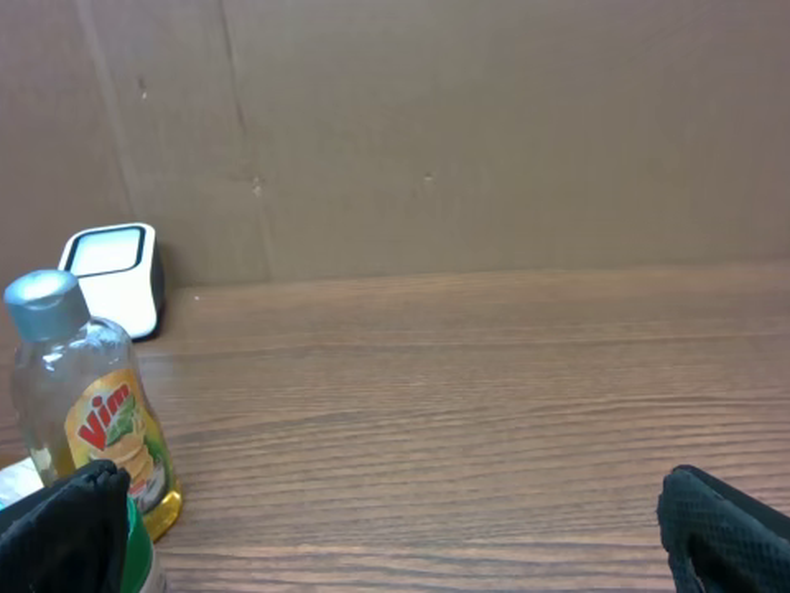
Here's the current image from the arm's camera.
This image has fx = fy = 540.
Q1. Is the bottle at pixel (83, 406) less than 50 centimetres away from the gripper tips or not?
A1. yes

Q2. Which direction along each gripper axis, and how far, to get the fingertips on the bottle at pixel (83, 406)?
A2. left: 16.0 centimetres / down: 8.8 centimetres / forward: 14.3 centimetres

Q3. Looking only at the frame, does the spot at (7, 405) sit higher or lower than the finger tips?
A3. higher

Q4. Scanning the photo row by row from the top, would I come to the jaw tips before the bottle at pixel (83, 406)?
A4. no

